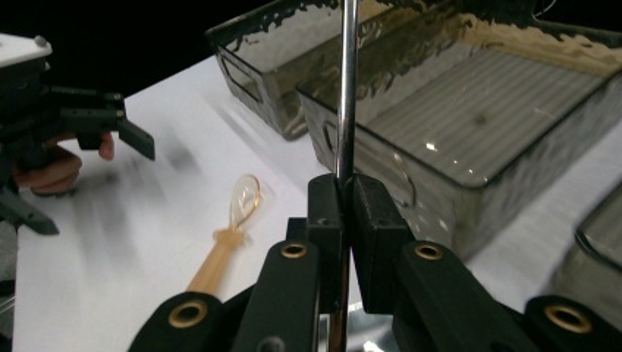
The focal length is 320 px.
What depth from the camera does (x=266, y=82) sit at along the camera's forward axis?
26.8 centimetres

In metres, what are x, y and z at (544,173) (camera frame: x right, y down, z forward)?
(0.141, -0.002, 0.190)

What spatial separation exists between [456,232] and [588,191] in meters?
0.11

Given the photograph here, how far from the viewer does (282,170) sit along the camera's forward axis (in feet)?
0.94

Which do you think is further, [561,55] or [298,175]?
[561,55]

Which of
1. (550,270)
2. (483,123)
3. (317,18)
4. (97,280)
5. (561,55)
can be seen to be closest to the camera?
(550,270)

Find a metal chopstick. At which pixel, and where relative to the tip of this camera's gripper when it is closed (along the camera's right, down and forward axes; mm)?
(346,88), offset (2, -34, -21)

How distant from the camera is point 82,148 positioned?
0.956 feet

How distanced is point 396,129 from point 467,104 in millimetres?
70

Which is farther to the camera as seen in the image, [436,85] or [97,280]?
[436,85]

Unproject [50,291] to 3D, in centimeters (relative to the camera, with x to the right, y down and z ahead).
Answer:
(-20.9, 9.2, 25.4)

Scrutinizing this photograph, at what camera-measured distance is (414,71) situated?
0.31 metres

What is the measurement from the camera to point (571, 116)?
0.525 ft

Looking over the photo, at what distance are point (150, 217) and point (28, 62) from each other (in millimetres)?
147

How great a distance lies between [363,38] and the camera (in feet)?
0.97

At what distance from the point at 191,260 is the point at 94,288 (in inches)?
3.19

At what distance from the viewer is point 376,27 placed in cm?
29.8

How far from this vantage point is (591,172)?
0.713 ft
